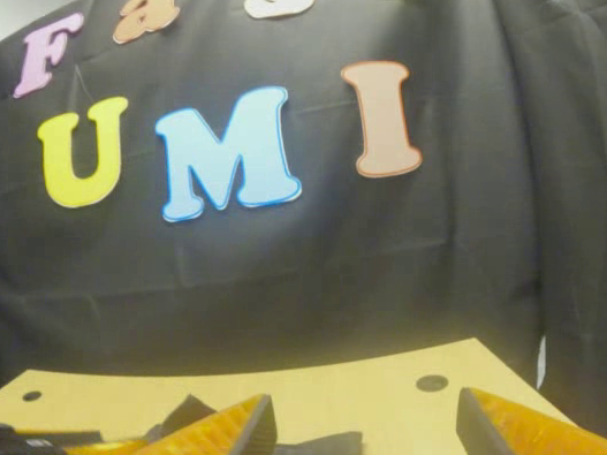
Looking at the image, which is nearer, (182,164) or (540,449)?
(540,449)

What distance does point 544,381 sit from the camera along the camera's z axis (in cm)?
74.5

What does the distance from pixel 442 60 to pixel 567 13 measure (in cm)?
34.3

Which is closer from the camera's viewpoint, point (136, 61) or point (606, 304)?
point (606, 304)

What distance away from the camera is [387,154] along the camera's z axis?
0.84 m

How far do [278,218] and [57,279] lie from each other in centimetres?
72.2

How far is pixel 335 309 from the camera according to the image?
0.90 m

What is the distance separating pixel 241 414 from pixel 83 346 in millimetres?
1116

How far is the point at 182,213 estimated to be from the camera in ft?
2.99

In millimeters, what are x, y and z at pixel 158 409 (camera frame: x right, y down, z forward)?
(-306, 401, 642)

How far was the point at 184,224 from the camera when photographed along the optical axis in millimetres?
914

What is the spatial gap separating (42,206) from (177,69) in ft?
1.99

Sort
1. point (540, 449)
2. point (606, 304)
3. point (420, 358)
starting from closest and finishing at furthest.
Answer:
point (540, 449)
point (606, 304)
point (420, 358)

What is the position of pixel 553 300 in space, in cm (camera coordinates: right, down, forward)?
(56.7, 17.6, 71.6)

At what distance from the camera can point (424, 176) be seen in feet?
2.79

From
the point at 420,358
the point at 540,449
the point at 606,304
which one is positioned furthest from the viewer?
the point at 420,358

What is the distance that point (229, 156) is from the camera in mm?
889

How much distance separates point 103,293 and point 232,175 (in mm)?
524

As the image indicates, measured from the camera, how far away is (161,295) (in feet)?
3.05

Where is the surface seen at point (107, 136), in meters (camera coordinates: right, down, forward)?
(-0.545, -0.296, 0.928)

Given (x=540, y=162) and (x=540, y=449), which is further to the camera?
(x=540, y=162)

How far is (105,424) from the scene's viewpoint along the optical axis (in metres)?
0.58

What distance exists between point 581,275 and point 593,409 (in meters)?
0.35
